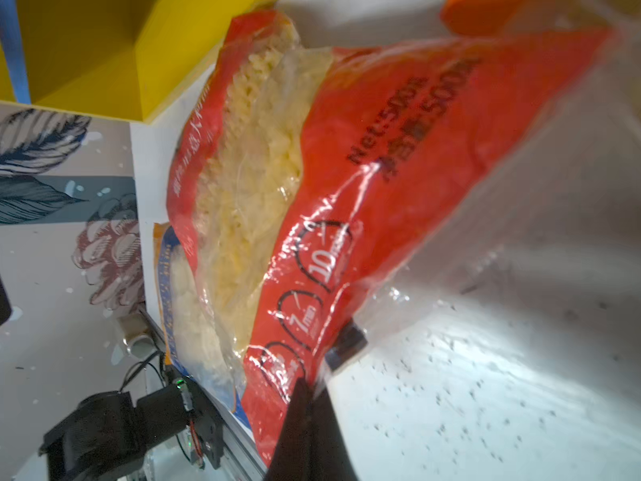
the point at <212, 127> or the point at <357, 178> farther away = The point at <212, 127>.
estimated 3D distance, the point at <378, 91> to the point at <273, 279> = 7 cm.
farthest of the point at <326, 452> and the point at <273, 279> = The point at <273, 279>.
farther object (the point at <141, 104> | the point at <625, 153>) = The point at <141, 104>.
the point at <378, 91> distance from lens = 8 cm.
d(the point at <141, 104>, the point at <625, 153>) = 51 cm.
